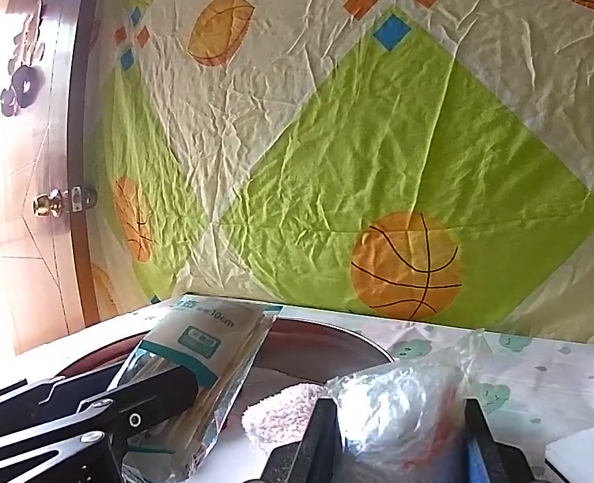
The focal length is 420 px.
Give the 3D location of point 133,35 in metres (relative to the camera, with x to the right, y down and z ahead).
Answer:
(-0.357, -0.427, 0.747)

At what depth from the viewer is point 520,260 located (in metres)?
0.42

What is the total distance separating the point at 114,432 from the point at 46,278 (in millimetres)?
1051

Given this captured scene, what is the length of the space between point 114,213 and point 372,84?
2.031 feet

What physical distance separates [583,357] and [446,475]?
1.280 feet

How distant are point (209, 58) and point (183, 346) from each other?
57.1cm

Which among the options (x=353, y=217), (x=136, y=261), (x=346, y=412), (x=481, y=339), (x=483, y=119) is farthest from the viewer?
(x=136, y=261)

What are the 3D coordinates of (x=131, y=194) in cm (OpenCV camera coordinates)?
(-33.0, -10.0, 78.5)

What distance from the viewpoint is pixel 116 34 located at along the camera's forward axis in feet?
2.56

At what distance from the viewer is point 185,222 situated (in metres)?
0.70

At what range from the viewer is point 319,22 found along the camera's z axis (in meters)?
0.51

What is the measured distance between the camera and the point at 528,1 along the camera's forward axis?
14.21 inches

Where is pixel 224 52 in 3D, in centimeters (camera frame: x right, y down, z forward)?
(-12.6, -29.5, 60.8)

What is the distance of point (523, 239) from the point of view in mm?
414

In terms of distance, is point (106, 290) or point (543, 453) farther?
point (106, 290)

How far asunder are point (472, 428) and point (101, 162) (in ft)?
3.02

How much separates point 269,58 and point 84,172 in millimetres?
548

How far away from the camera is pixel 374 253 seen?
51.6cm

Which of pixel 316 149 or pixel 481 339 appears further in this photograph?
pixel 316 149

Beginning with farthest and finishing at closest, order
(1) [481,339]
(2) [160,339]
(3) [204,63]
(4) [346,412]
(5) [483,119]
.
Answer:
1. (3) [204,63]
2. (1) [481,339]
3. (5) [483,119]
4. (2) [160,339]
5. (4) [346,412]

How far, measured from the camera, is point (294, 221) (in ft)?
1.89

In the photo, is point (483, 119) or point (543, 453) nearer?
point (543, 453)

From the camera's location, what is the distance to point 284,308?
62.0cm
